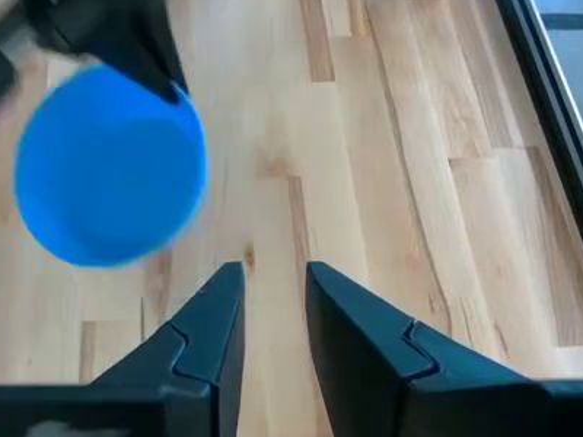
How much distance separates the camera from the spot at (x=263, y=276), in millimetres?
Approximately 367 millimetres.
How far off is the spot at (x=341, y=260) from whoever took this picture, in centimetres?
Looks like 38.2 centimetres.
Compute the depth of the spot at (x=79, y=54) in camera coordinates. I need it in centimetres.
Depth: 20.7 centimetres.
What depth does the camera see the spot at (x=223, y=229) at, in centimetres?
Roughly 37.6 centimetres.
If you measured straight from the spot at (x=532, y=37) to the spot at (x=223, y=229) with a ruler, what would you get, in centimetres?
About 35.2 centimetres, straight-line.
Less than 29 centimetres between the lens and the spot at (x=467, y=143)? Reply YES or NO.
NO.
